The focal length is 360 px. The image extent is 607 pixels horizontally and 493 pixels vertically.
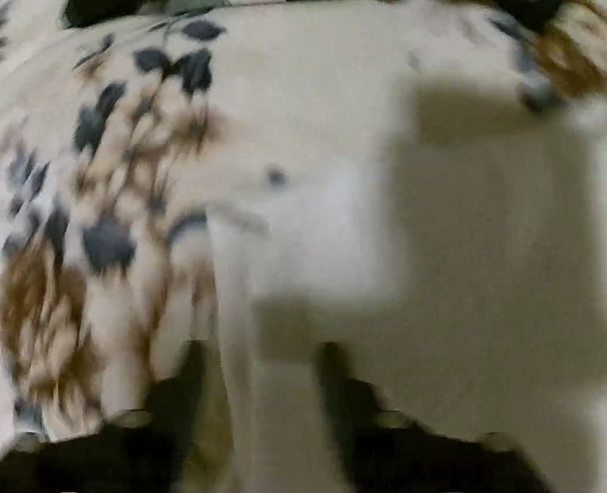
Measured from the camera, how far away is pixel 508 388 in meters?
0.142

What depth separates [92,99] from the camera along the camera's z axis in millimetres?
199

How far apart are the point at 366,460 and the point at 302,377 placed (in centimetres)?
9.1

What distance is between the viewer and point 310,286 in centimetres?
16.6

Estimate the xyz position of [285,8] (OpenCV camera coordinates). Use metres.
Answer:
(-0.006, -0.132, 0.168)

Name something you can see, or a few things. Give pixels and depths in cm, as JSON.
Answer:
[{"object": "white cloth", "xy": [466, 225], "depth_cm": 14.9}]

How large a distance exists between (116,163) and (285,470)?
7.96 inches

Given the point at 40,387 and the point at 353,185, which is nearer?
the point at 353,185

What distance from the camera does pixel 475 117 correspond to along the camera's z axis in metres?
0.149

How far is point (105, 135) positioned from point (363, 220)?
16.6cm

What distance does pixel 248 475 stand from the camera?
16.9 cm

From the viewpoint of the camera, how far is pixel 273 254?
0.170 metres

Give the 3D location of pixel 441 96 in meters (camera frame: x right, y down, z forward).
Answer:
(0.068, -0.072, 0.154)

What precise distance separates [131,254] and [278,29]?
152 millimetres

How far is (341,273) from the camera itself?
0.163 metres

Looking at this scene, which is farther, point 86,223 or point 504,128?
point 86,223

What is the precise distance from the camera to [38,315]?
21.1 centimetres
